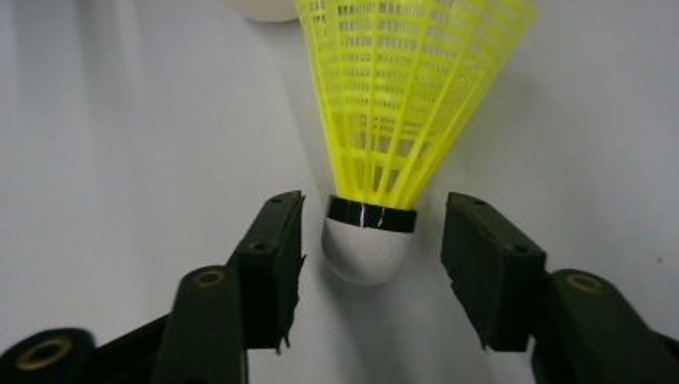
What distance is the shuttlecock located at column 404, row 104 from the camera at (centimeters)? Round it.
8 cm
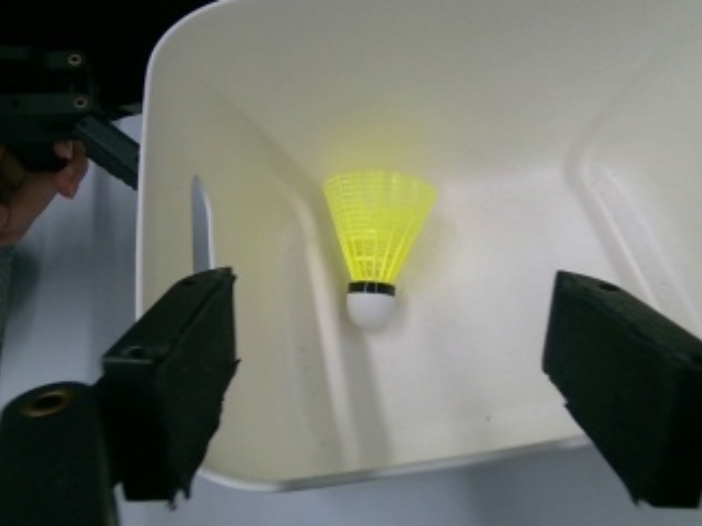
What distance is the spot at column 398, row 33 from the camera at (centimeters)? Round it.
22 cm
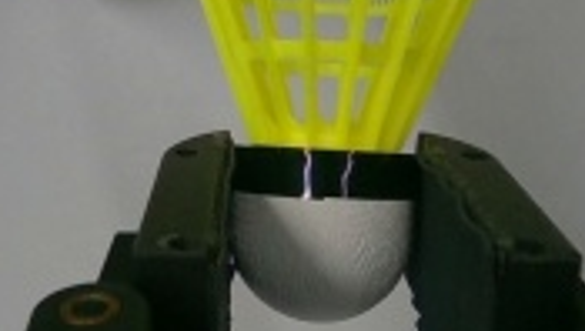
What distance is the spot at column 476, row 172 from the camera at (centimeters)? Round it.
9 cm
